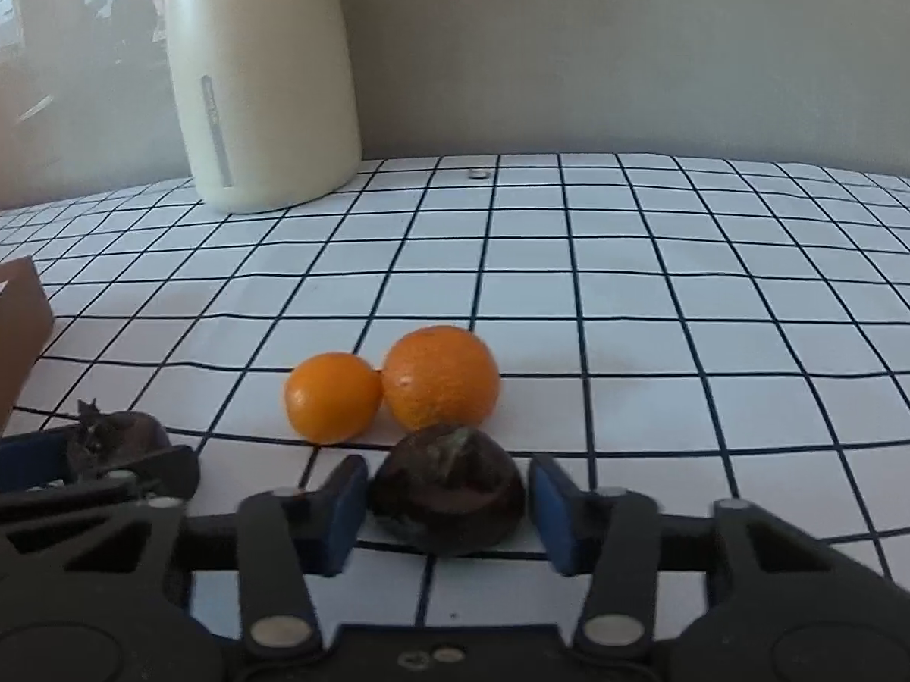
Can you tell whether the dark fruit at pixel (x=448, y=493) is broader than 70 mm?
=> no
The dark fruit at pixel (x=448, y=493) vs the cream thermos jug, which is nearer the lens?
=> the dark fruit
